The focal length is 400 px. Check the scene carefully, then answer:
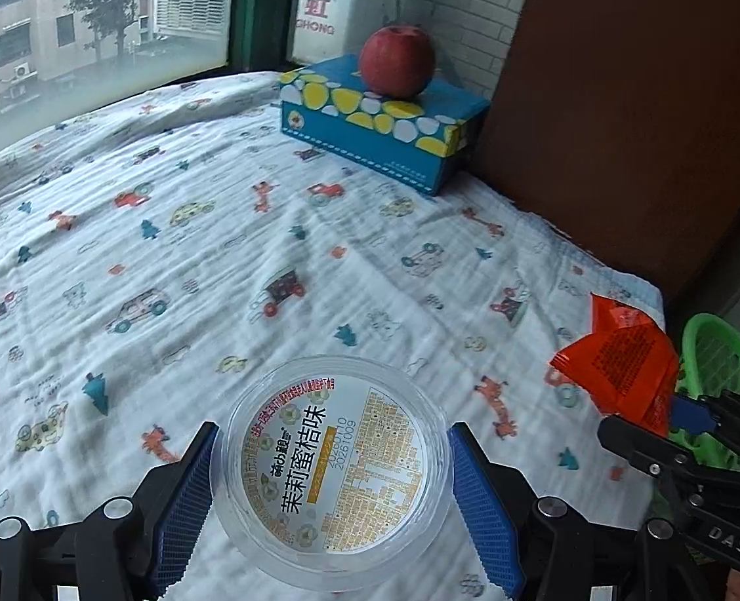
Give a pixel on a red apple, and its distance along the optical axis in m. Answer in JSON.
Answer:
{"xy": [397, 59], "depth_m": 0.365}

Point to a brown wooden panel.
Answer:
[661, 109]

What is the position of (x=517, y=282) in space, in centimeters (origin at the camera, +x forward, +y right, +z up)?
(36.0, 13.8, 1.8)

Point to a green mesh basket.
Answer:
(720, 352)

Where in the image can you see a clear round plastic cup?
(333, 471)

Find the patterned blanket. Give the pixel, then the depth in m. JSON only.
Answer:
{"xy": [136, 273], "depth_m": 0.285}

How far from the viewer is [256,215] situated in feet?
1.17

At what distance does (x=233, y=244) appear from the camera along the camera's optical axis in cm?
32.8

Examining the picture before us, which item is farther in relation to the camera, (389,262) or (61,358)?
(389,262)

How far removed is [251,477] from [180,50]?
2.241ft

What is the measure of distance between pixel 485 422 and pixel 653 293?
0.943ft

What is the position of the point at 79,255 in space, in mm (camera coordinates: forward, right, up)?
(286, -252, 44)

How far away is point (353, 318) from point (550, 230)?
11.00 inches

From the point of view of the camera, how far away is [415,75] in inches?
14.90

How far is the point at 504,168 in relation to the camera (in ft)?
1.44

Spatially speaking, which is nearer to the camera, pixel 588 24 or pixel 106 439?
pixel 106 439

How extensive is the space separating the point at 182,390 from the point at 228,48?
648mm

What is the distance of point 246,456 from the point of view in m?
0.10

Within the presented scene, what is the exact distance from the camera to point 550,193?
0.42 meters

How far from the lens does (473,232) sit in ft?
1.32

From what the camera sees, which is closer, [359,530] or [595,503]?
[359,530]

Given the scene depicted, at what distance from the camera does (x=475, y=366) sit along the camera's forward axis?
0.29m

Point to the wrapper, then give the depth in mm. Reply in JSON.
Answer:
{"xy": [618, 358], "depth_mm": 184}
